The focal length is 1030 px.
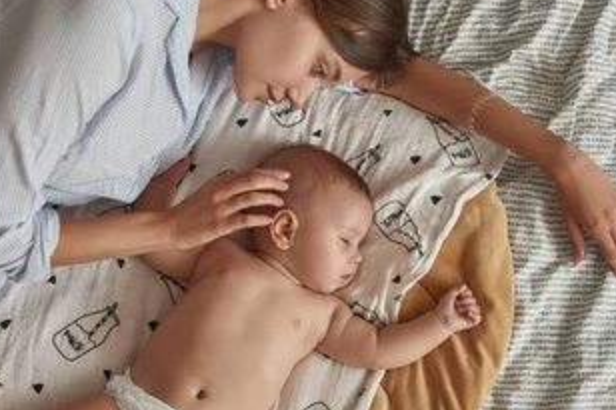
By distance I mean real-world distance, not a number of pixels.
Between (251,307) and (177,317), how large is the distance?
113 millimetres

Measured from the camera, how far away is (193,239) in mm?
1536

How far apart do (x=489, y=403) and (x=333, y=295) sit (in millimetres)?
294

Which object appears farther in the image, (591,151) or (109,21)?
(591,151)

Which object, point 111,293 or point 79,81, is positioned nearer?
point 79,81

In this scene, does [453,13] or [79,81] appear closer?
[79,81]

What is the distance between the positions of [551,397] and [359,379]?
295 millimetres

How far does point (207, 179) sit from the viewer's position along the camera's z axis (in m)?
1.70

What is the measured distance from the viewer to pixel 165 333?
1.55m

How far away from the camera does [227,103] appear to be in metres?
1.72

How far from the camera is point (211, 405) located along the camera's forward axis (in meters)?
1.49

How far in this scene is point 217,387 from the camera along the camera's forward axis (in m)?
1.49

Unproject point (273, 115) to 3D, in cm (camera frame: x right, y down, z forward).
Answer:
(-6, -15, 172)

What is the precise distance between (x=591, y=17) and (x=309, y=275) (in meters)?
0.67

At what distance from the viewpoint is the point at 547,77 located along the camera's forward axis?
1.76 m

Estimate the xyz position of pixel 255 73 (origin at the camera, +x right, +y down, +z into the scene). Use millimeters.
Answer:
(-77, -191, 1511)

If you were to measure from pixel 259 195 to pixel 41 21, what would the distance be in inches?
15.5

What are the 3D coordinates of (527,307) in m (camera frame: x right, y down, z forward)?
(0.34, 0.16, 1.61)

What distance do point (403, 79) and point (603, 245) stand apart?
1.35ft

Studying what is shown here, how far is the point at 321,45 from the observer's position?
147 cm

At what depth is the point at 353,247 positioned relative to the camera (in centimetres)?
161
